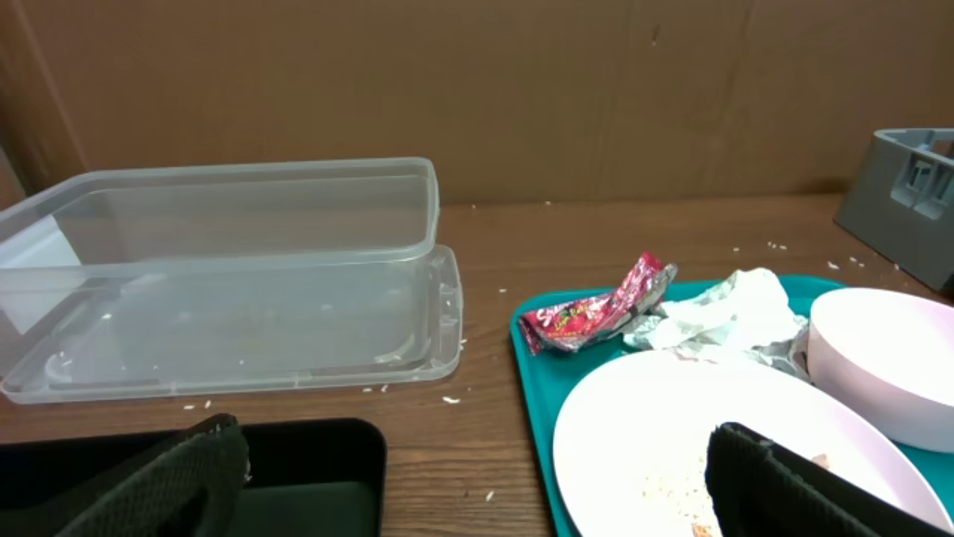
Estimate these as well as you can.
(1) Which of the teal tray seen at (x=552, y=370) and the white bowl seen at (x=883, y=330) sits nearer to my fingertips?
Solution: the teal tray
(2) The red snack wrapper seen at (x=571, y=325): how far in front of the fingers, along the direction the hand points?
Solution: 23.8 centimeters
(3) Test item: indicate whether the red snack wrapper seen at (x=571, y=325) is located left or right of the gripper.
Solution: right
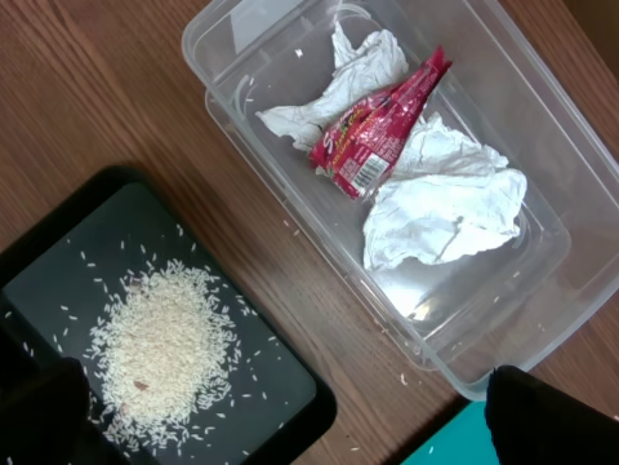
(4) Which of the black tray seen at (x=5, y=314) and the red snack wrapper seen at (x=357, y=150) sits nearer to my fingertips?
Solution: the red snack wrapper
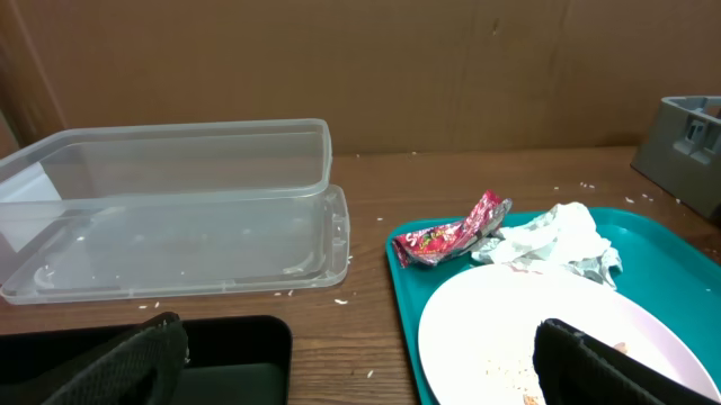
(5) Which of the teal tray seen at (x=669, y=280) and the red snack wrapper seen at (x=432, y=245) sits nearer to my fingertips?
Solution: the red snack wrapper
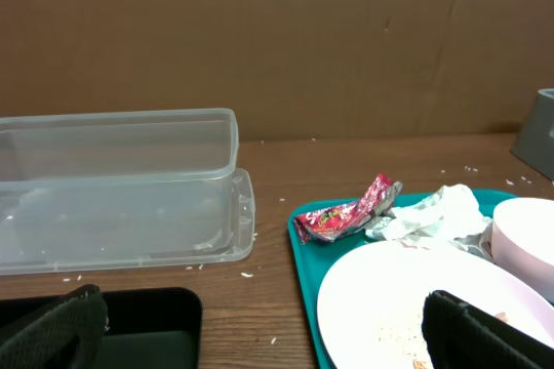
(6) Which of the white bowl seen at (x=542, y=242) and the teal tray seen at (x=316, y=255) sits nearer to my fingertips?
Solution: the teal tray
